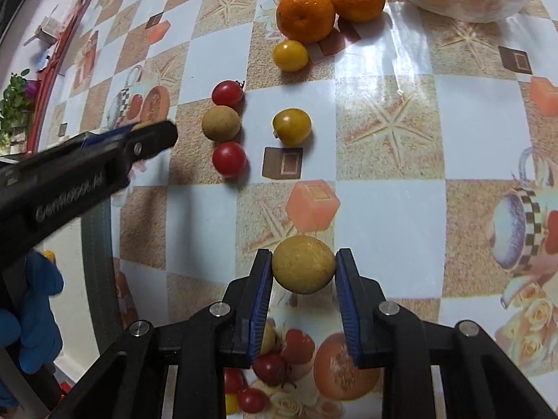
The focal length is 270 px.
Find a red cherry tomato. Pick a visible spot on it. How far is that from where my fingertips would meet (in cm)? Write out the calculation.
Where the fingertips would meet: at (305, 264), depth ≈ 12.9 cm
Red cherry tomato: at (229, 156), depth ≈ 15.7 cm
Ahead = object depth - fingertip depth = 15.7 - 12.9 = 2.8 cm
Right of the fingertips ≈ -4.5 cm
Down from the fingertips ≈ -5.6 cm
Straight-line distance = √(ahead² + right² + down²) = √(2.8² + (-4.5)² + (-5.6)²) = 7.7 cm
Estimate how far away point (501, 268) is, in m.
0.120
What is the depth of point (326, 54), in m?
0.166
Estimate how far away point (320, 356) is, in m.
0.144
